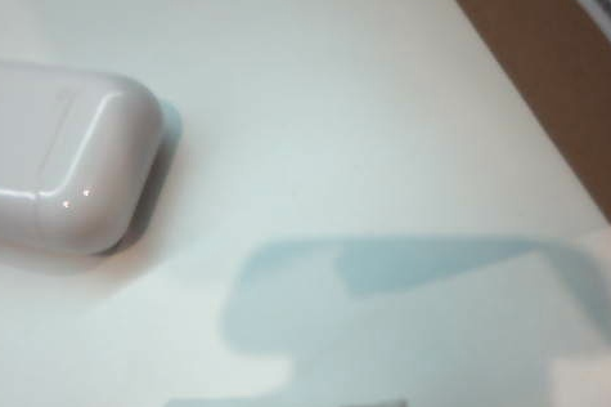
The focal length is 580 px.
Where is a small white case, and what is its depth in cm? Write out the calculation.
Position in the image: (30, 155)
Opposite edges: (22, 246), (45, 66)
Size in pixels = √((45 − 22)² + (246 − 66)²) = 181 px
Actual size ≈ 4.1 cm
Distance from the camera = focal length × actual size / size in pixels = 580 × 4.1 / 181 = 13.1 cm
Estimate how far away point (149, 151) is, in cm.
13.5
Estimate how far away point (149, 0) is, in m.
0.164
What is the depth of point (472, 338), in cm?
12.4
